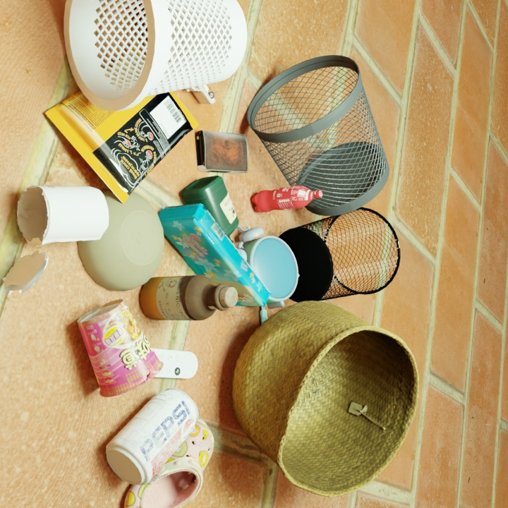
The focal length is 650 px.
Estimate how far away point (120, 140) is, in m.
0.942
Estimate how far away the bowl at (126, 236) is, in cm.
94.5
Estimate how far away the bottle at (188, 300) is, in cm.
96.3
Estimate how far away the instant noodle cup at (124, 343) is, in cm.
89.5
